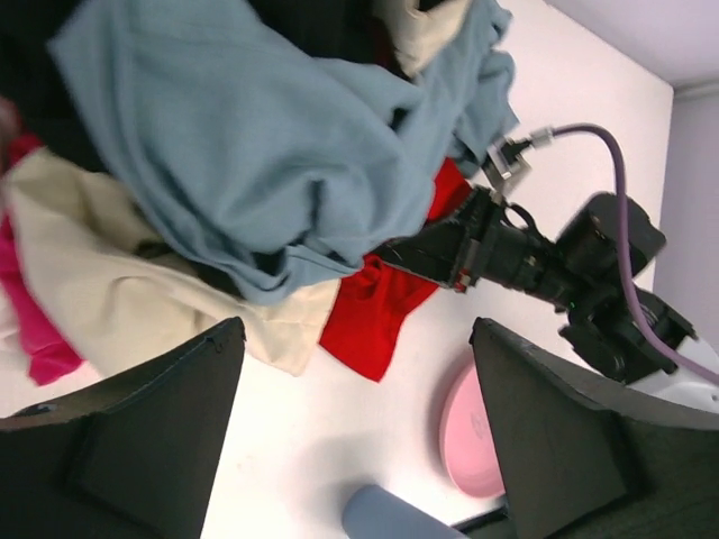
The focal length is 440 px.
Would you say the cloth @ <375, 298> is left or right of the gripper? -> right
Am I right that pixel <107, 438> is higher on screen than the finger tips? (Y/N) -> N
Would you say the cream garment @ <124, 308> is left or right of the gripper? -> left
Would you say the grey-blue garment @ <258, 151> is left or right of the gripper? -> left
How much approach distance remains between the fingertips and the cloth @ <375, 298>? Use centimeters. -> 17.5
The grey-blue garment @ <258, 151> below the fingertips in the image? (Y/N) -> N
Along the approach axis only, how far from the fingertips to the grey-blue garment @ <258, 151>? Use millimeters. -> 78
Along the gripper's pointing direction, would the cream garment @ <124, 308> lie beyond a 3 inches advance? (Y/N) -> N
